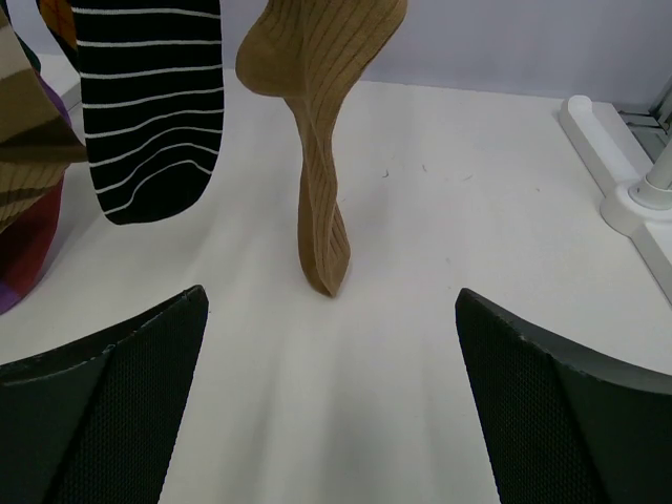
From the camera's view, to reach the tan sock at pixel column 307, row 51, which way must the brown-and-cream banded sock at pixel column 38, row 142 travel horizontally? right
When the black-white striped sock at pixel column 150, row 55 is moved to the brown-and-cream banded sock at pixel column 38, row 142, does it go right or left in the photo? left
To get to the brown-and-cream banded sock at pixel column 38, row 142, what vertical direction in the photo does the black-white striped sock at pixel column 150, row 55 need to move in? down
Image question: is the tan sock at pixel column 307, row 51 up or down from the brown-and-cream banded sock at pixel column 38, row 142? up
